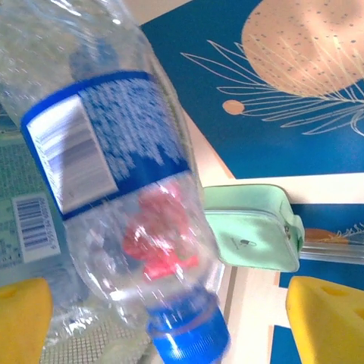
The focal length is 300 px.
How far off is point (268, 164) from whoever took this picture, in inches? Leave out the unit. 24.8
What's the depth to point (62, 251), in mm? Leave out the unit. 127
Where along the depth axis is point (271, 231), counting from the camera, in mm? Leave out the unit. 678
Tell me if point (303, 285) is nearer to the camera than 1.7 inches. No.
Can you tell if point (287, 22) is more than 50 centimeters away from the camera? No.
